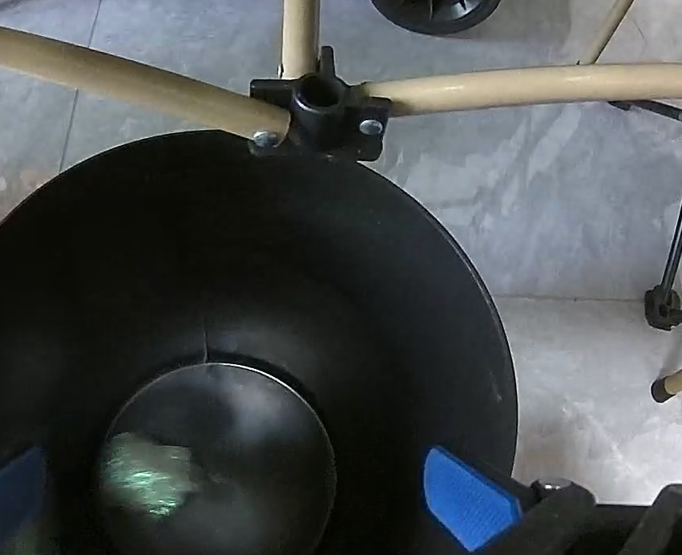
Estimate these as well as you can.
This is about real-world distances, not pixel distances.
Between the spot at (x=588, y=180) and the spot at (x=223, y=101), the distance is 57.7 centimetres.
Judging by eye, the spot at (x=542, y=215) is 62.1 centimetres from the camera.
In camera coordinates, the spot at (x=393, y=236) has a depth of 25.9 centimetres.
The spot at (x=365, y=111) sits 20.8 centimetres from the camera.
